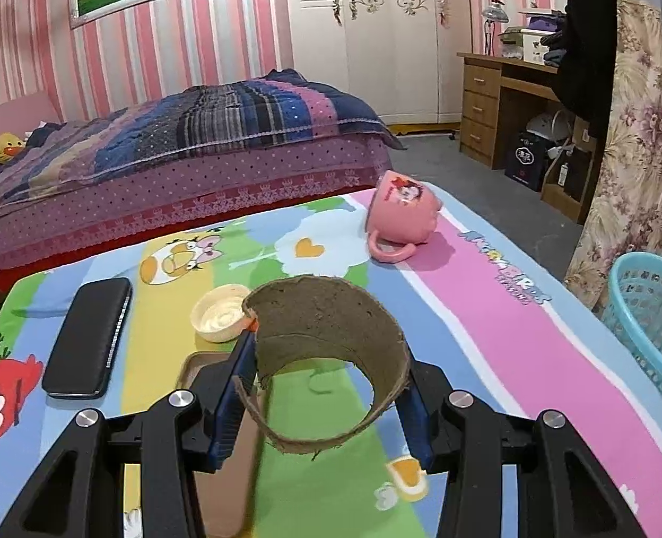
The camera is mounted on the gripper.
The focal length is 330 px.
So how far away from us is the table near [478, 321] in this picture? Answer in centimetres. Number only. 27.4
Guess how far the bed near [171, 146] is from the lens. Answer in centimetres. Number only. 90.5
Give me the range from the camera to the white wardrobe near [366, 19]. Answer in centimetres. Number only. 189.6
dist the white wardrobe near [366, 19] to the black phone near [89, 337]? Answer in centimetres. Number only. 256.0
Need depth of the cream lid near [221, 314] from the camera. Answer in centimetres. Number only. 28.4
